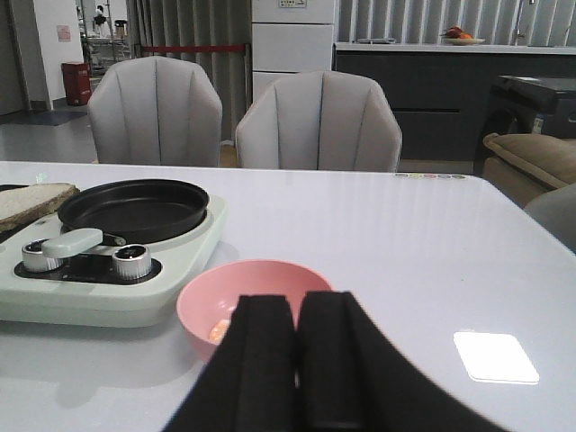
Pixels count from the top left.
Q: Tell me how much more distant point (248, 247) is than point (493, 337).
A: 16.0 centimeters
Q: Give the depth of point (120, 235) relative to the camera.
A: 44.6 centimeters
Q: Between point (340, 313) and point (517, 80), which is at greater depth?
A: point (517, 80)
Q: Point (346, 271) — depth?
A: 53.5 centimeters
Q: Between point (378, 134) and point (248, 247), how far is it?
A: 77.5 centimeters
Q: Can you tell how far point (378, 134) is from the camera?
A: 124.7 centimeters
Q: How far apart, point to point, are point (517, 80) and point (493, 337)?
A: 182.1 centimeters
